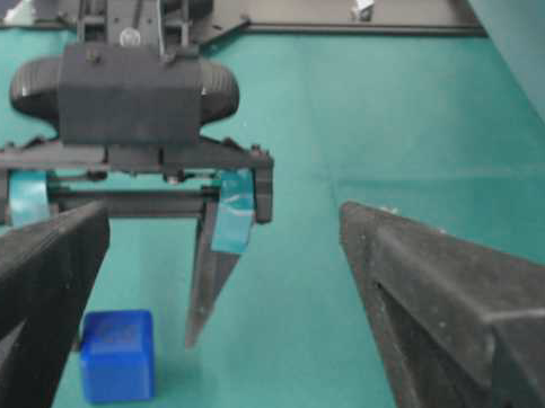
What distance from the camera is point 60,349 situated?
0.422 feet

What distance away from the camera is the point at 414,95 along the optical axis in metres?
0.653

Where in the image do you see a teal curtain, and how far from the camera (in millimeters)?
(544, 35), 641 millimeters

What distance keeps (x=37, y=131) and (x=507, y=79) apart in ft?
1.380

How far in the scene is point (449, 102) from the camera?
64.9 cm

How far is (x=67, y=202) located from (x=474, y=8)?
0.564 m

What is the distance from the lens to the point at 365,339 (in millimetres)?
437

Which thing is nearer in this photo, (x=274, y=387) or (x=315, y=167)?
(x=274, y=387)

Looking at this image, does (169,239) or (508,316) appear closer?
(508,316)

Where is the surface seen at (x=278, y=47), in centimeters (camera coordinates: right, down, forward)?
(0.5, -14.9, 70.1)

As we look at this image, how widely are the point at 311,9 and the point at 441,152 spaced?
0.251 metres

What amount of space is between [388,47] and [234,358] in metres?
0.405

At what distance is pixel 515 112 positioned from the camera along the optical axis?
25.32 inches

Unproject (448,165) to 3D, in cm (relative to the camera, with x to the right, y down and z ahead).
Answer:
(13.6, -3.0, 57.7)

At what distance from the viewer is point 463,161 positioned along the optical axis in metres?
0.582

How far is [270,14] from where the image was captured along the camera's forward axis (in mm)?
744

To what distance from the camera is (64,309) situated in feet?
0.433

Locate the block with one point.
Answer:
[117, 355]
